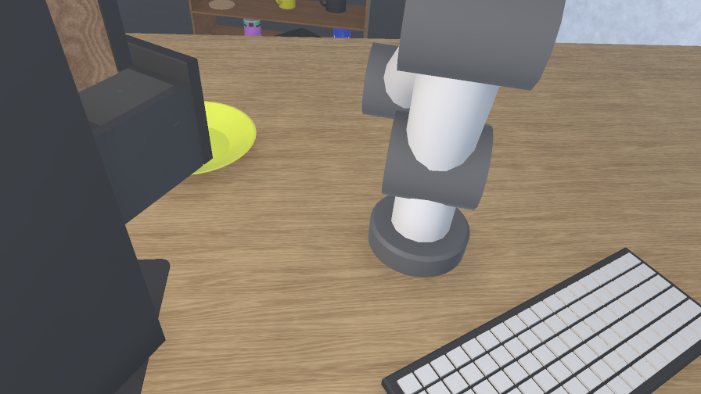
Operator: Depth to the keyboard at (571, 339), please.
A: 205.7 cm
B: 97.9 cm
C: 432.4 cm
D: 46.6 cm
Robot: D
Operator: Quick one: depth of pixel (603, 311)?
A: 71.1 cm
B: 49.4 cm
C: 102.2 cm
D: 34.4 cm
Robot: B
Operator: I'd like the distance from the camera to pixel (364, 48).
A: 61.7 cm
B: 98.4 cm
Robot: B
Operator: Verify: pixel (393, 237) has smaller depth from the camera than pixel (324, 80).
A: No
B: Yes
Robot: B
